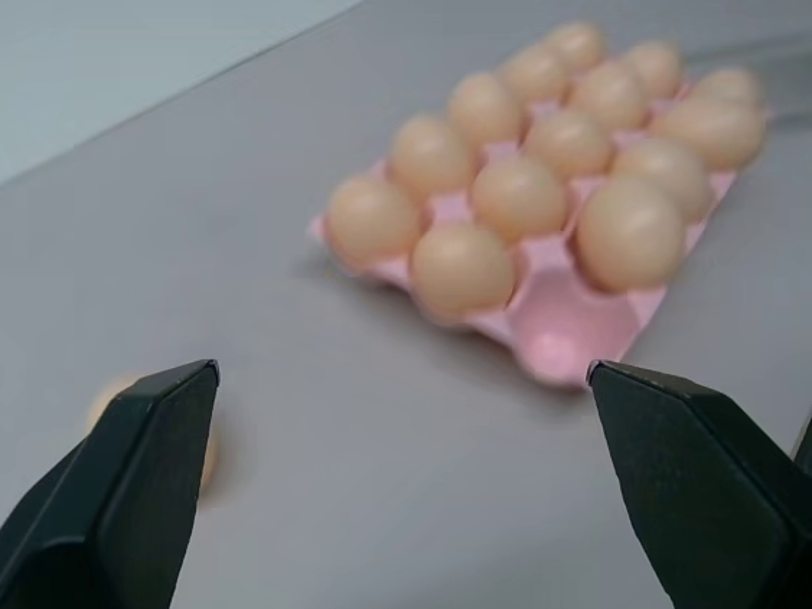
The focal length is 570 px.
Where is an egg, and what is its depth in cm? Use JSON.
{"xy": [630, 238], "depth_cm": 20.7}
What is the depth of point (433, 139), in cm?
24.5
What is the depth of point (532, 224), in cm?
22.6
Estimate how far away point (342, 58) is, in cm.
38.0
